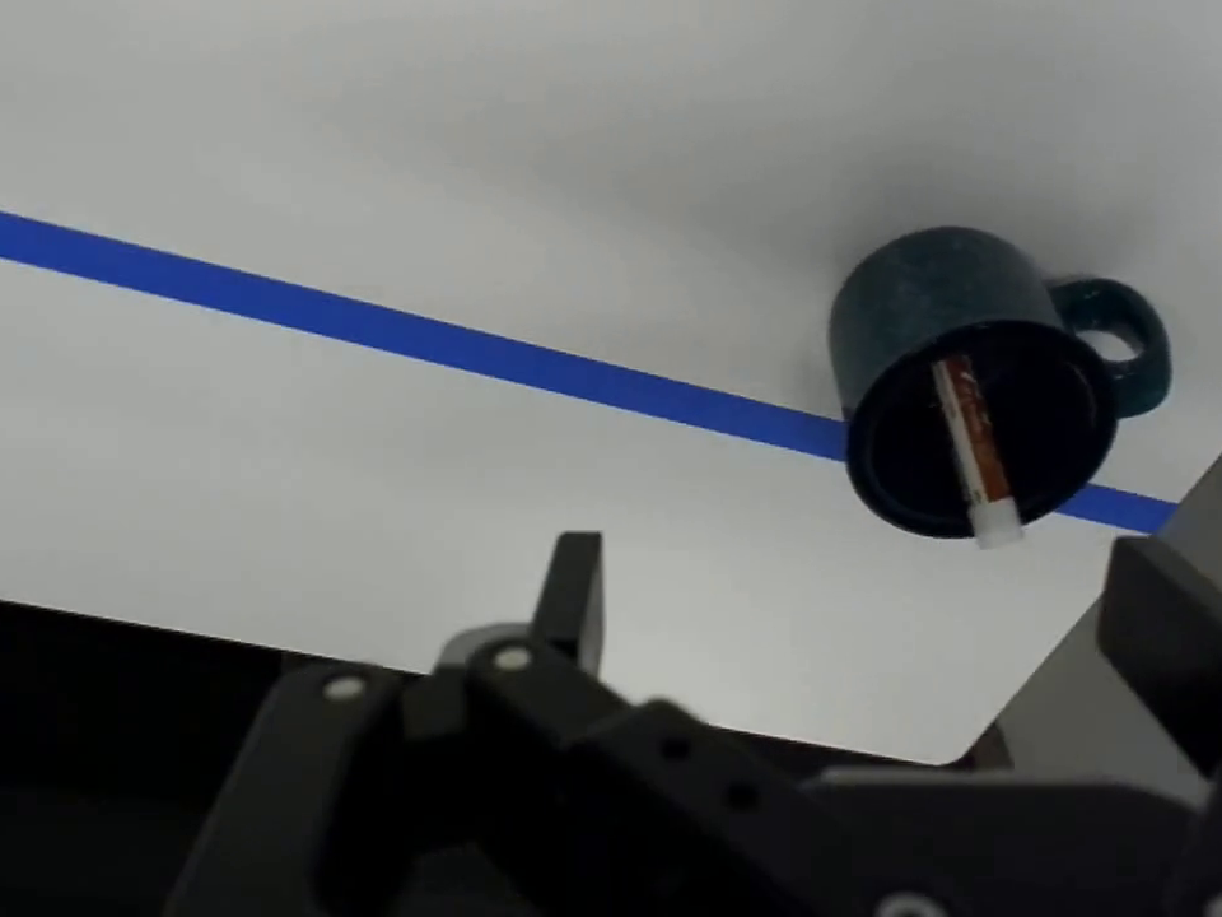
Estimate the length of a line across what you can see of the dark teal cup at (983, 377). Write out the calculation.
Actual size: about 12.8 cm
Endpoints: (841, 399), (1169, 350)
Size in the image = sqrt((1169 - 841)^2 + (399 - 350)^2) = 332 px
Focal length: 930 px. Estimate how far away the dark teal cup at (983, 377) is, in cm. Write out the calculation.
Depth = focal length * actual size / size in the image = 930 * 12.8 / 332 = 35.9 cm
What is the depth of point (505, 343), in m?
0.434
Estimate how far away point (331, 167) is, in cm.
38.0
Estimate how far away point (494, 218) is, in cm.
39.5
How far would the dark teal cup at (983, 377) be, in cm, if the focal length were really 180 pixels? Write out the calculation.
Depth = focal length * actual size / size in the image = 180 * 12.8 / 332 = 6.9 cm
